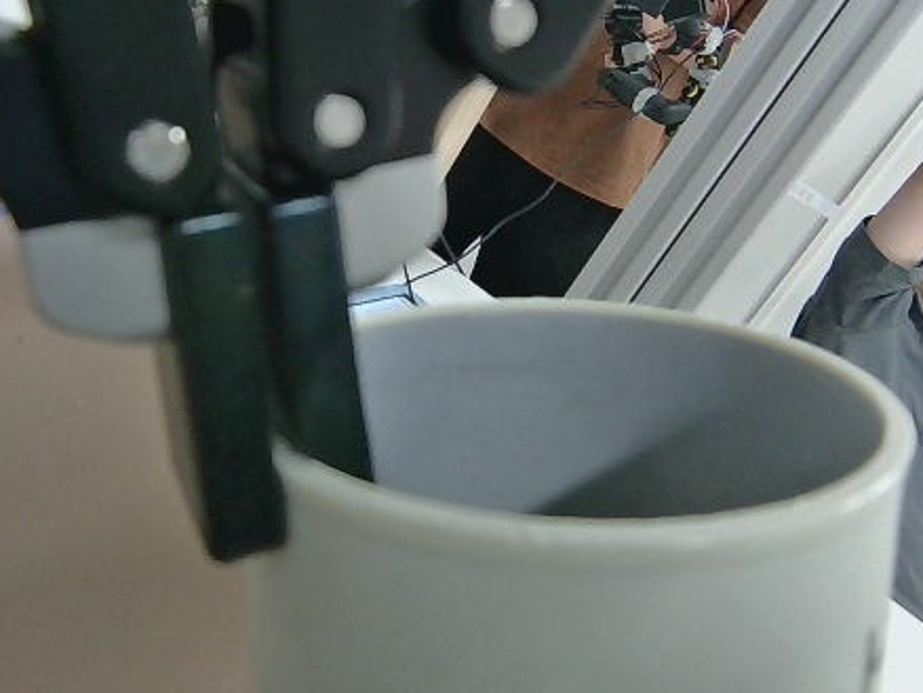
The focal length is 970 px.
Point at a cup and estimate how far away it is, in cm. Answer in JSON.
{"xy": [637, 531], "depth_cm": 9.4}
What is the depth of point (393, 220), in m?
0.107
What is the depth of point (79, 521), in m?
0.500
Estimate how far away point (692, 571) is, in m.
0.095
